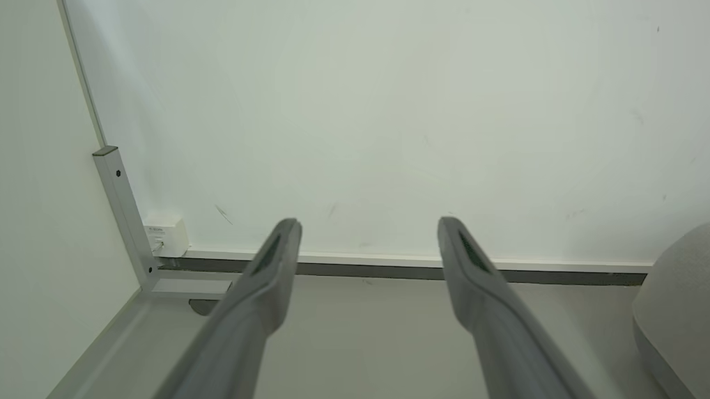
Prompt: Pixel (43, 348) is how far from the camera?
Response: 497 millimeters

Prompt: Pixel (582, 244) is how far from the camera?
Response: 809 millimeters

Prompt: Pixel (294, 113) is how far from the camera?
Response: 705 millimeters

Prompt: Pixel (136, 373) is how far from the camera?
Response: 638 millimeters

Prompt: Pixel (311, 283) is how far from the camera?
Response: 862 millimeters

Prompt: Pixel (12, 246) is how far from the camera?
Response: 451 millimeters

